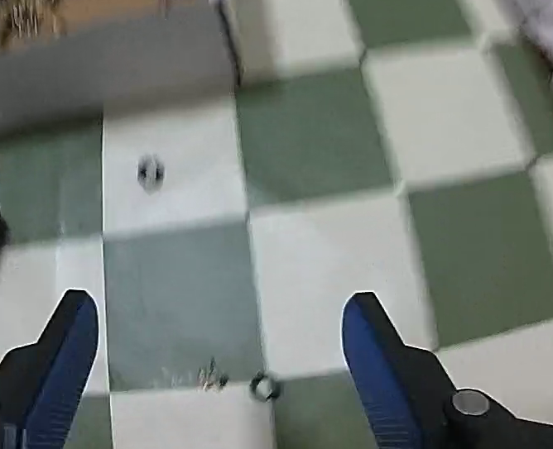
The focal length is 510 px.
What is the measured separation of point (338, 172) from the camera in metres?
0.25

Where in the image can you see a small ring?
(150, 173)

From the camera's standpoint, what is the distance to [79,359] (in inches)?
3.89

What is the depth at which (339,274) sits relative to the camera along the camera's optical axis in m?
0.23

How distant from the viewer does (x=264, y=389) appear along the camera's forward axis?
0.22 metres

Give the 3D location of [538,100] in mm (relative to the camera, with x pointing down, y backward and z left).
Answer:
(-64, -250, -147)

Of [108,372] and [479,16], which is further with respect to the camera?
[479,16]

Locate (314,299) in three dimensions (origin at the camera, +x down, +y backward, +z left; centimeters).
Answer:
(3.4, -22.9, -1.8)

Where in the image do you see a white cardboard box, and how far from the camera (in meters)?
(74, 72), 0.233 meters

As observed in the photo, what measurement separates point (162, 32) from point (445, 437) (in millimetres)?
204

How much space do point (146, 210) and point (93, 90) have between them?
71mm

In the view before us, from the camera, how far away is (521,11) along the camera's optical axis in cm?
60.1

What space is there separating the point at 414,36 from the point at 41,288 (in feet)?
0.80

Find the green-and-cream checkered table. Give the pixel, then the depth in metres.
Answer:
(305, 138), 0.255 metres

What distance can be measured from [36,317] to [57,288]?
19mm

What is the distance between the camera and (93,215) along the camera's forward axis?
252mm

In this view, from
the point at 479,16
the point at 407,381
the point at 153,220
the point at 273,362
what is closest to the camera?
the point at 407,381

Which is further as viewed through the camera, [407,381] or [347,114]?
[347,114]

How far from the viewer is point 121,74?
0.795 ft

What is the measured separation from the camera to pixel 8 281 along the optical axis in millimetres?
244
